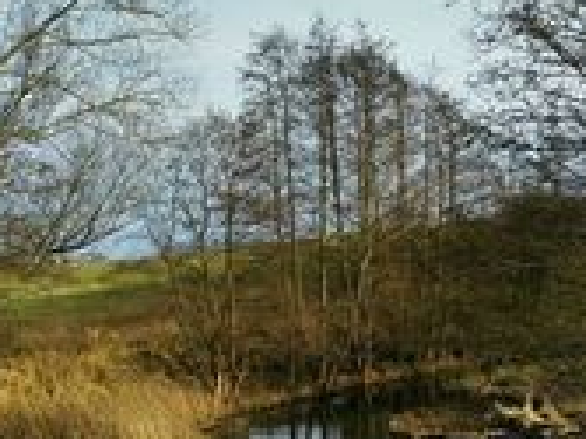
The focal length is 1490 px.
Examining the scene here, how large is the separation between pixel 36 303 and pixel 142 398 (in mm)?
16154

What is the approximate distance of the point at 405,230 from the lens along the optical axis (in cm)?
4193

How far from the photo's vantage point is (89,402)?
25.0 metres

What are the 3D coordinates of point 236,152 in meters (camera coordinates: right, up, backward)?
(-1.44, 1.66, -38.33)

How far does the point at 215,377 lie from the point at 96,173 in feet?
37.1

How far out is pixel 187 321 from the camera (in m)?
37.3

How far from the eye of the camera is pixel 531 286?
2826 cm

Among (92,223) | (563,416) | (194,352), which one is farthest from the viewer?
(194,352)

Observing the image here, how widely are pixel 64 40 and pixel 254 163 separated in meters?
15.1

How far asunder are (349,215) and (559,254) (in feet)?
68.0

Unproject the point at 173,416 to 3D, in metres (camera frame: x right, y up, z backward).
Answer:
(-2.12, -3.53, -27.33)

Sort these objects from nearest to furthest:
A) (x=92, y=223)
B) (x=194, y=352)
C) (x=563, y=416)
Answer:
(x=92, y=223) < (x=563, y=416) < (x=194, y=352)

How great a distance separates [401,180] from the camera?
137 feet

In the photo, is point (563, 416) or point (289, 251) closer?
point (563, 416)

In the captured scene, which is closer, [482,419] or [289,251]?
[482,419]

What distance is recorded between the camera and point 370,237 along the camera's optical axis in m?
40.4

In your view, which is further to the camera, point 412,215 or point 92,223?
point 412,215

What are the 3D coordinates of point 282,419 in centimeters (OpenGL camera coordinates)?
(-28, -424, -3286)

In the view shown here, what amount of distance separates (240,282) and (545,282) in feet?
58.0

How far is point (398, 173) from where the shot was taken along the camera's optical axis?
137ft

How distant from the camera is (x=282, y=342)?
38901 mm

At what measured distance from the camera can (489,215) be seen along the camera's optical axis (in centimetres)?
4024

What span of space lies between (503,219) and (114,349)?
9073mm
